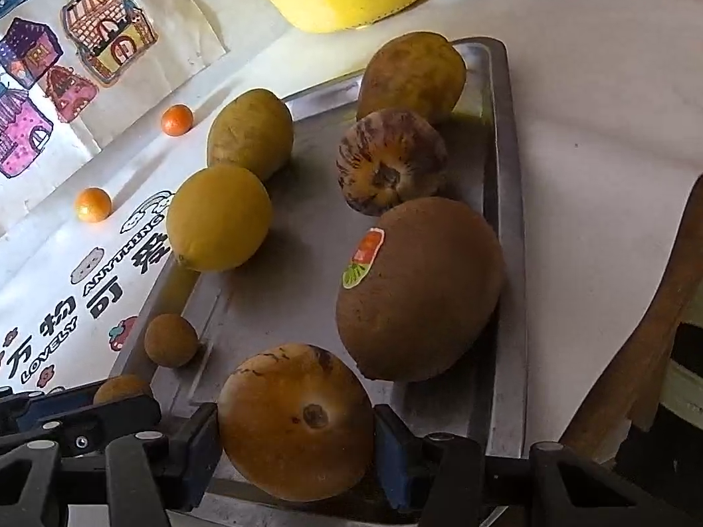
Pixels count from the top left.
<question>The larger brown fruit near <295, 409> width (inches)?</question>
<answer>Approximately 1.6in</answer>
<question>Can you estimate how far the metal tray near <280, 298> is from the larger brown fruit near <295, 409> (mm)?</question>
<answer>Approximately 126mm</answer>
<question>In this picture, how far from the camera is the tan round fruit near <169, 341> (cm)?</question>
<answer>Approximately 24.3cm</answer>
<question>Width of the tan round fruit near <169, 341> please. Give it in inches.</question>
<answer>Approximately 1.1in</answer>
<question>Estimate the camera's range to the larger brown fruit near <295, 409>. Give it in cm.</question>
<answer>Approximately 12.7cm</answer>
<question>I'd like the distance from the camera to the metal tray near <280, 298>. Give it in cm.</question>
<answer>Approximately 24.9cm</answer>
